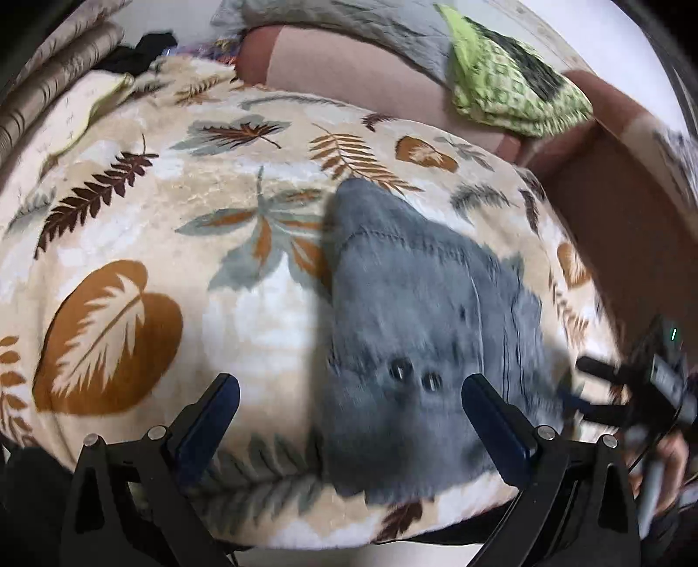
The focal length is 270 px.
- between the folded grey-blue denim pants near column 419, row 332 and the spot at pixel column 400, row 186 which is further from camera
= spot at pixel column 400, row 186
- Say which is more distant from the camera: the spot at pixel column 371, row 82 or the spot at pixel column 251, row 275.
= spot at pixel column 371, row 82
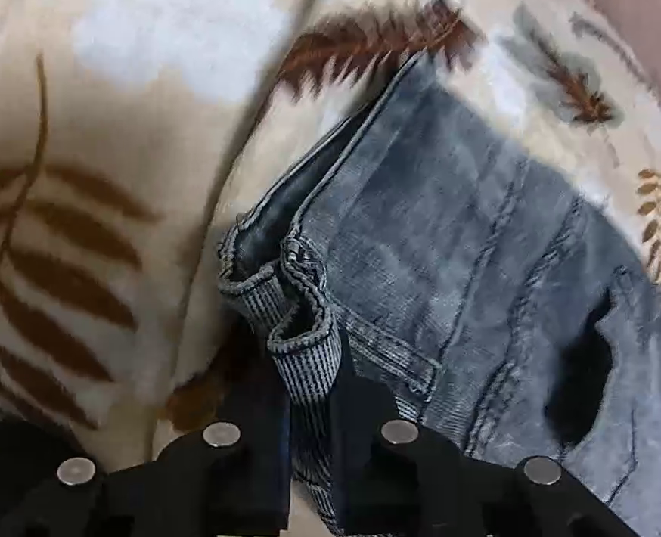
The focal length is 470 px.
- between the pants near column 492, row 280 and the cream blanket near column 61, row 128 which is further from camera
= pants
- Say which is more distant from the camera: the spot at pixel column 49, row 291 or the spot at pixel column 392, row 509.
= spot at pixel column 49, row 291
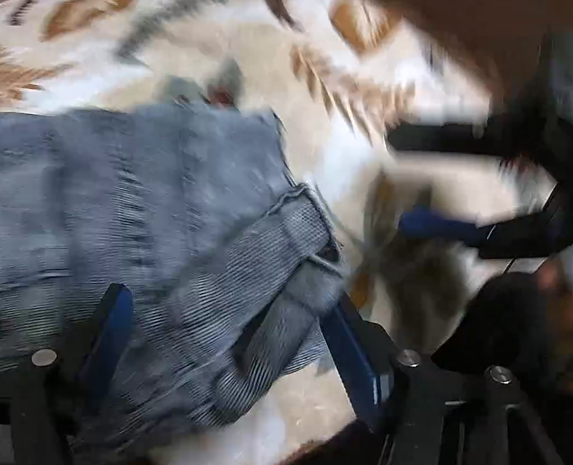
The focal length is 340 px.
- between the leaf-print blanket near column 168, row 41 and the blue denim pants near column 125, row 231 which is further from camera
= leaf-print blanket
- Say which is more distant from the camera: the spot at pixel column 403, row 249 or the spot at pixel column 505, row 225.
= spot at pixel column 403, row 249
